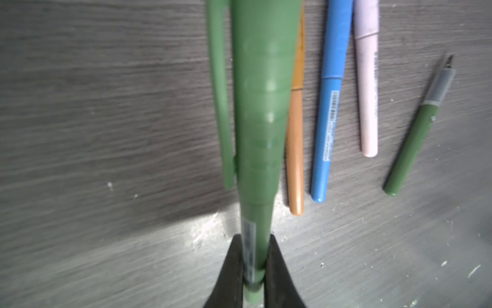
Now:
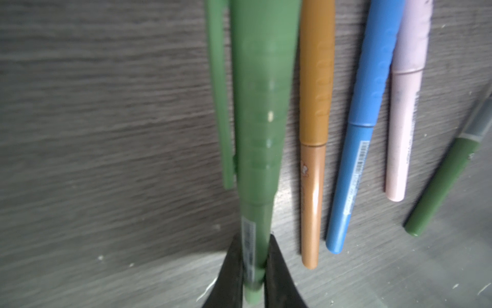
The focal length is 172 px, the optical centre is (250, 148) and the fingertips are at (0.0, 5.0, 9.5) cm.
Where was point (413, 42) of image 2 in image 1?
[366, 10]
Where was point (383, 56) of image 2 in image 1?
[343, 18]
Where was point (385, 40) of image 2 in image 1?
[343, 4]
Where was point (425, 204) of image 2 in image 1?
[399, 166]
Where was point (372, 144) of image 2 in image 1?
[345, 103]
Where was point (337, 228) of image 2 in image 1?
[319, 177]
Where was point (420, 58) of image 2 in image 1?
[373, 23]
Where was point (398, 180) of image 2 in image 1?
[370, 135]
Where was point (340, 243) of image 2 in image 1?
[323, 191]
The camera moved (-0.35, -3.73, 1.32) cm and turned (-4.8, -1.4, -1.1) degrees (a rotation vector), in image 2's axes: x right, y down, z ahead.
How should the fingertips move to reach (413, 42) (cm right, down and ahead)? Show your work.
In image 1: (366, 10)
Lens distortion: small, but non-square pixels can throw off triangulation
Depth ≈ 8.4 cm
Right of the camera ≈ 7.9 cm
Down from the camera ≈ -4.8 cm
From the fingertips = (right, down, depth) - fingertips = (7.9, -4.8, 8.4) - (0.0, 5.0, 9.5) = (7.9, -9.8, -1.1) cm
Between the fingers? no
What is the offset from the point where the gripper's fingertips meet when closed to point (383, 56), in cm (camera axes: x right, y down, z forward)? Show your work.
In image 1: (343, 18)
Lens distortion: small, but non-square pixels can throw off triangulation
Depth ≈ 7.9 cm
Right of the camera ≈ 6.1 cm
Down from the camera ≈ -4.0 cm
From the fingertips = (right, down, depth) - fingertips = (6.1, -4.0, 7.9) - (0.0, 5.0, 9.5) = (6.1, -9.0, -1.6) cm
Between the fingers? no
